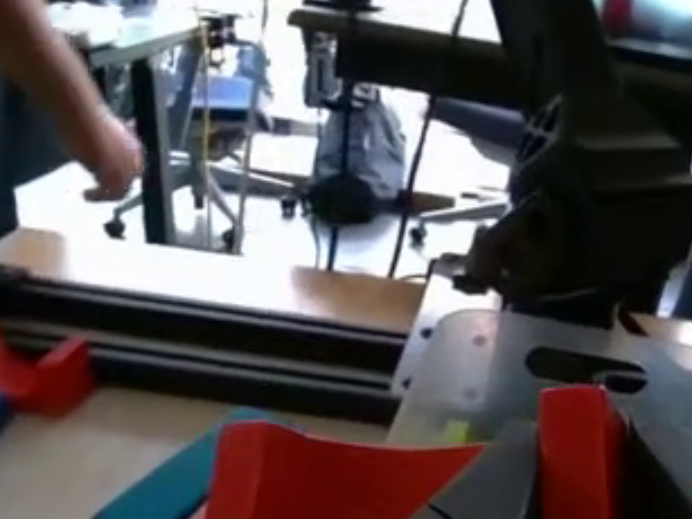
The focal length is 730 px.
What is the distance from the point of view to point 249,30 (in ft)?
10.071

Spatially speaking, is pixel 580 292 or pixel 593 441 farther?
pixel 580 292

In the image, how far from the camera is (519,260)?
0.340 m

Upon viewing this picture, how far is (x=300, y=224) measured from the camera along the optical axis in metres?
2.772

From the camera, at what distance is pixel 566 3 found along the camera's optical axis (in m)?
0.348

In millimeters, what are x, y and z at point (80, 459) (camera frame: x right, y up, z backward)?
(-120, -93, -359)

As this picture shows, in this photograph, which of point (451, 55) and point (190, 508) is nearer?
point (190, 508)

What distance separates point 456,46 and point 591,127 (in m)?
0.404

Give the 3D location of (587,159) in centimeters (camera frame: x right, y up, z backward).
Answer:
(10.4, 4.4, -30.7)

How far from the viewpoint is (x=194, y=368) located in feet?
1.321

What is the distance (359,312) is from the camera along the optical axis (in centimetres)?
47.2

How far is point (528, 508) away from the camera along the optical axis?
0.222ft

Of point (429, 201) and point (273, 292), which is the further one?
point (429, 201)

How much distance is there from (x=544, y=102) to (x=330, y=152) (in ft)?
8.611

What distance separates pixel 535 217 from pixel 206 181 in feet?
7.114

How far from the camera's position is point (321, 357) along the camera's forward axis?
1.415 feet

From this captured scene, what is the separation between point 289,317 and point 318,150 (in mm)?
2596

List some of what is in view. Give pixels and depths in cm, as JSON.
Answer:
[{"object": "blue bar", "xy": [167, 499], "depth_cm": 31.3}, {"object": "red block", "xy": [580, 508], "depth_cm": 7.9}]
